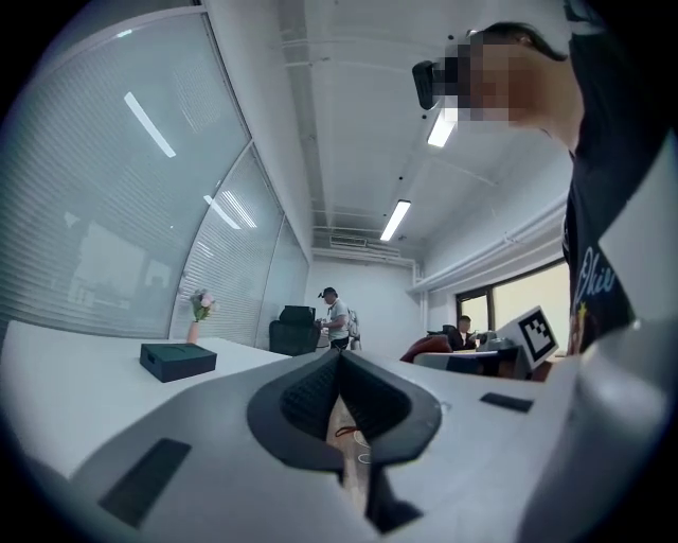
Q1. Work out how much farther pixel (393,225) lies from the camera than pixel (234,153) does. Measure in feet.
A1. about 6.2ft

Q2. Work out how much farther pixel (461,220) lies from the camera than pixel (430,343) does. Measure in feet.
A2. about 8.2ft

Q3. Work out how much farther pixel (405,299) lies from the camera than pixel (206,229) does. Measure in feet.
A3. about 10.7ft

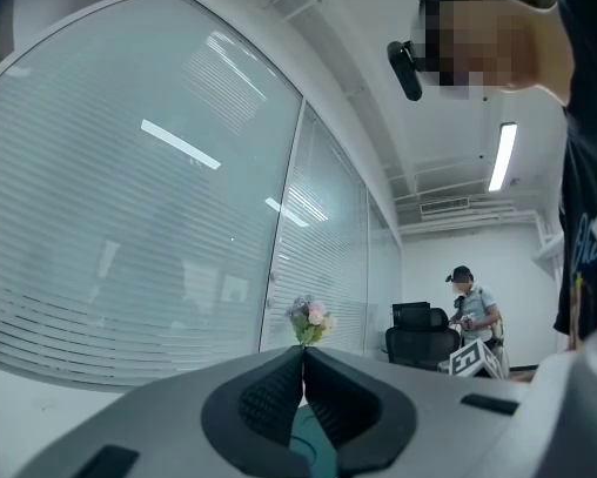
Q4. Work out how much farther pixel (302,204) lies from the camera than pixel (161,214) does. Measure in feet.
A4. about 1.5ft

Q5. Work out how much farther pixel (286,316) lies from the camera than pixel (195,328) does. Measure in feet.
A5. about 0.8ft

Q6. Work out how much farther pixel (441,303) lies from the camera than pixel (344,99) does. Measure in feet.
A6. about 2.2ft

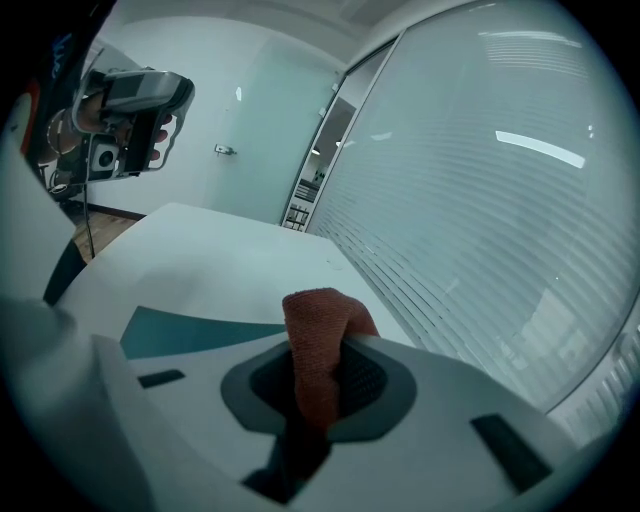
Q7. Work out how much farther pixel (316,262) lies from the camera than pixel (402,317) does. Measure in feet.
A7. about 0.3ft

Q8. Work out how much farther pixel (423,209) lies from the camera than pixel (228,264) does. Measure in feet.
A8. about 0.2ft

Q9. Work out how much farther pixel (238,153) lies from the camera than pixel (320,308) does. Measure in feet.
A9. about 3.6ft

